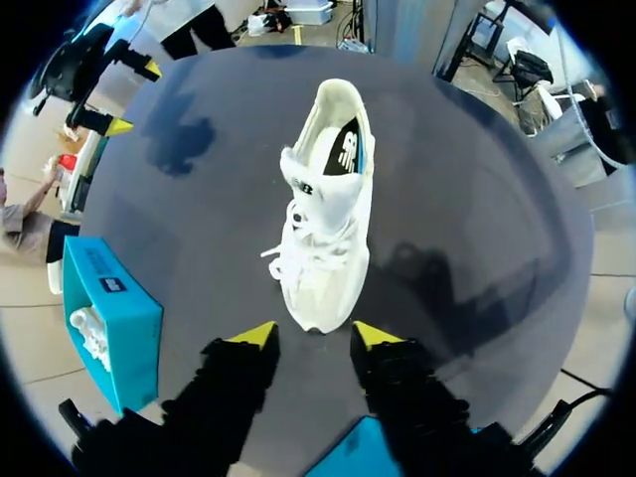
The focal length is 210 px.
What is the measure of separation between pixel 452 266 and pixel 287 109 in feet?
1.191

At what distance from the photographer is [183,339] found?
302 mm

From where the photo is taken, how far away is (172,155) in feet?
1.111

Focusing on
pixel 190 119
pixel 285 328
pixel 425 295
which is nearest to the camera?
pixel 425 295

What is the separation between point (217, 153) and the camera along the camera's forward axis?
319mm

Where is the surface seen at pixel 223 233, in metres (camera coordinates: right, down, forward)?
(-0.144, -0.016, 0.303)

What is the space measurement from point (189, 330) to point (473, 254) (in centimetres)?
48.3

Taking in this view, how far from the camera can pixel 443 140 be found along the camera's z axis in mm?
267

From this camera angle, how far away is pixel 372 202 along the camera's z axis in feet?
0.908

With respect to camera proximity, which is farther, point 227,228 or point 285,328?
point 227,228

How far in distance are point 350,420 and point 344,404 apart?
0.042 m

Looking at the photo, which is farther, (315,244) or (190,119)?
(190,119)

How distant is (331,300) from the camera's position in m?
0.214

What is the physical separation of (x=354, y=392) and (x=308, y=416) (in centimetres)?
9.5

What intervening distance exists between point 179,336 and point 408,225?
1.420ft

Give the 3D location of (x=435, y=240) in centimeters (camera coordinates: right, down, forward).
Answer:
(16.7, -0.3, 26.0)

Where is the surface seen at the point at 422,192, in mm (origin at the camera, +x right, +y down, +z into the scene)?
(153, -73, 268)

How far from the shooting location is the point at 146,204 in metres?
0.339

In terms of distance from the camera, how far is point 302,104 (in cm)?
30.5

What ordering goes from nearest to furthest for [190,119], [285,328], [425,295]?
[425,295], [285,328], [190,119]

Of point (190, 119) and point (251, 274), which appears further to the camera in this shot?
point (190, 119)

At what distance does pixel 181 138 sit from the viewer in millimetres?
340

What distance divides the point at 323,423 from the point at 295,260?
292mm
